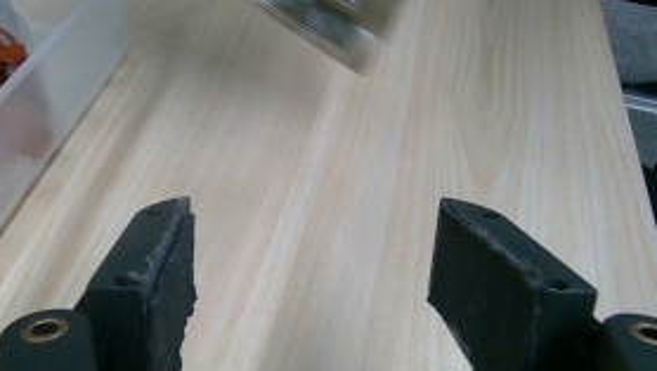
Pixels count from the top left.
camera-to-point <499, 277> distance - 8.3cm.
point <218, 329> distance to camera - 16.7cm.
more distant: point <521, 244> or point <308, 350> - Point <308, 350>.
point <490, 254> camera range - 8.6cm.
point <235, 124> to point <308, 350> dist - 11.1cm.
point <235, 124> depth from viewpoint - 23.1cm.
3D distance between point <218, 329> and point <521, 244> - 11.2cm.
